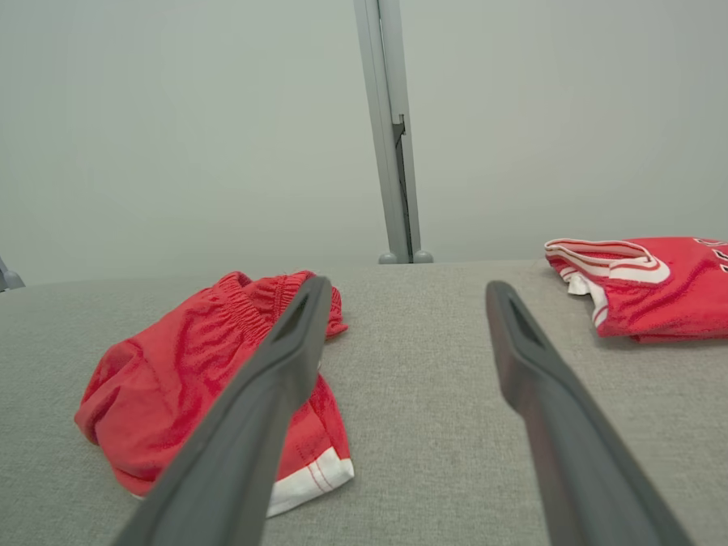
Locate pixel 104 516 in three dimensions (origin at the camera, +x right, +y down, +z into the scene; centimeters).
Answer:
(-15.3, 14.4, 24.6)

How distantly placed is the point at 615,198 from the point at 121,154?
925 millimetres

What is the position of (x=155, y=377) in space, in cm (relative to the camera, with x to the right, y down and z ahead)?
(-12.5, 6.3, 25.3)

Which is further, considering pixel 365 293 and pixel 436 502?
pixel 365 293

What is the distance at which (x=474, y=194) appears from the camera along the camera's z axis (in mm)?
689

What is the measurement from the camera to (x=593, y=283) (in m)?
0.335

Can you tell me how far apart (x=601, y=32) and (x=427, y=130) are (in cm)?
29.2

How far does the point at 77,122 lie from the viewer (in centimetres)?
80.5

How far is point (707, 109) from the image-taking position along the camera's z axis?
530mm

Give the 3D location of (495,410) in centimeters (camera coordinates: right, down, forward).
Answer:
(8.8, 9.2, 25.7)

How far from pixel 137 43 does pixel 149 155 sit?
195 millimetres

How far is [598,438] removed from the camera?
0.062m

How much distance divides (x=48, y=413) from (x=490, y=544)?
342mm

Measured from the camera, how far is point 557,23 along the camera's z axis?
1.752 ft

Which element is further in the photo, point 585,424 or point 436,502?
point 436,502

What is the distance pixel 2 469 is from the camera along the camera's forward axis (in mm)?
292

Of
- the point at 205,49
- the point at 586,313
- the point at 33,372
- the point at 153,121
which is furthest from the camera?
the point at 153,121

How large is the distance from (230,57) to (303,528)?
0.702 meters

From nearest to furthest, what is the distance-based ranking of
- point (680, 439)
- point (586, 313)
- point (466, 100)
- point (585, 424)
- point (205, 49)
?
point (585, 424) < point (680, 439) < point (586, 313) < point (466, 100) < point (205, 49)

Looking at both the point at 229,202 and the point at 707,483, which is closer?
the point at 707,483

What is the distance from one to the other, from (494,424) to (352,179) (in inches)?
22.11

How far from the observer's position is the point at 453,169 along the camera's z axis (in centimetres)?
67.7

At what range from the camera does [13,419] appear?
33.5 cm
